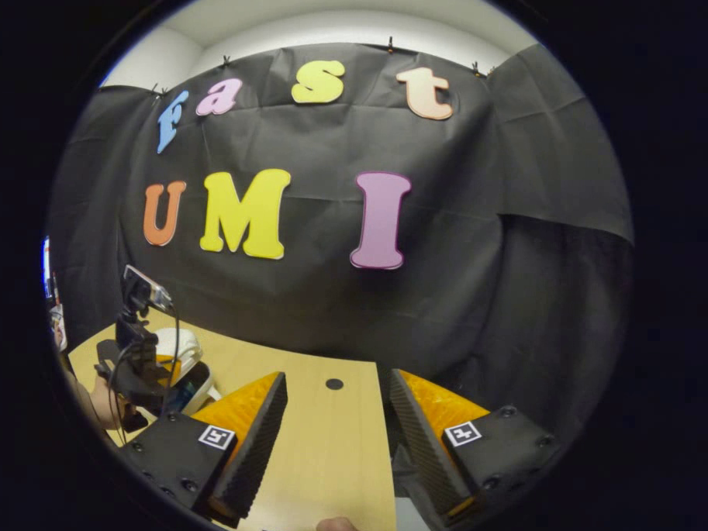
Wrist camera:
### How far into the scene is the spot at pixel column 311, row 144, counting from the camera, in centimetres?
around 67.4 centimetres

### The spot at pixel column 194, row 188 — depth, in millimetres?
around 717 millimetres

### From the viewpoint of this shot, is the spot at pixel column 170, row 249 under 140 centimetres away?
yes

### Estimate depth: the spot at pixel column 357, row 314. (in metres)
around 0.735 metres

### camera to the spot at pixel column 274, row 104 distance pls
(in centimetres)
around 65.9 centimetres

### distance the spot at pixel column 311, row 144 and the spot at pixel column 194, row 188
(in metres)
around 0.468 metres

